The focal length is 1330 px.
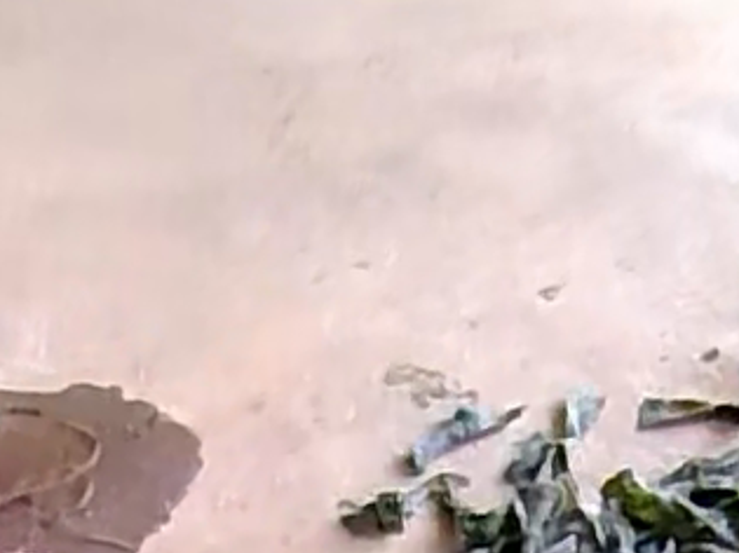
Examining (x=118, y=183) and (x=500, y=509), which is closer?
(x=500, y=509)

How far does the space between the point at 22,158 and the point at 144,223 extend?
225 millimetres

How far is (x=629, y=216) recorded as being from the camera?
1.10 m

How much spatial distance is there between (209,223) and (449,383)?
0.25 metres

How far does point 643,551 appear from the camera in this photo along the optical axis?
806 mm

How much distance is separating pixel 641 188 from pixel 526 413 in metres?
0.29

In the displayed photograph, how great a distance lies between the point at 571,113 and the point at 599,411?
1.283ft

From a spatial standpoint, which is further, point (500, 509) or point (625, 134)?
point (625, 134)

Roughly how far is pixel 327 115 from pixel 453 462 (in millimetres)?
395

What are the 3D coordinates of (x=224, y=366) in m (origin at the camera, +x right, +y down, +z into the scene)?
(-0.102, 0.065, 0.958)

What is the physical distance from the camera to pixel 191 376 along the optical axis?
95.8 centimetres

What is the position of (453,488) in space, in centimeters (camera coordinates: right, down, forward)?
(5.7, 14.2, 88.6)

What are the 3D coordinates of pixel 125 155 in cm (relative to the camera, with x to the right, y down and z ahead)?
(-21.4, -10.7, 120.7)

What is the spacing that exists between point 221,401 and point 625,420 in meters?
0.29

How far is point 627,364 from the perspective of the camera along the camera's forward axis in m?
0.99

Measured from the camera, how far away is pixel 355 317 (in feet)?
3.33

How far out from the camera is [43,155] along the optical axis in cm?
126.2

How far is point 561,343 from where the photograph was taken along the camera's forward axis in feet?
3.34

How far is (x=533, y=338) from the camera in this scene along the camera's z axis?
1.02 metres

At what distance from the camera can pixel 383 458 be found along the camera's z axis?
91.3 centimetres
